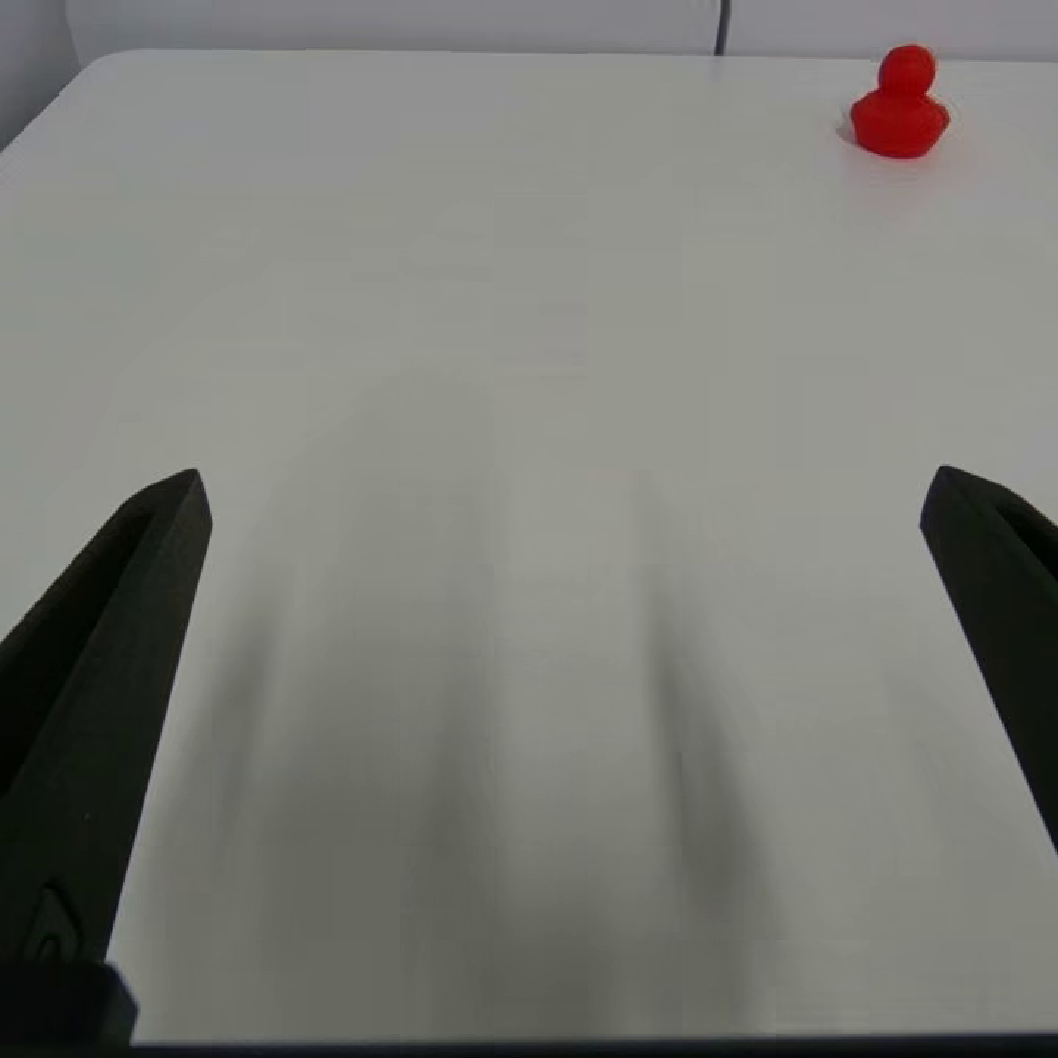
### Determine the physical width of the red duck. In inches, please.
Looks like 1.5 in.

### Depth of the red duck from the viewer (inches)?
It's 17.9 in away.

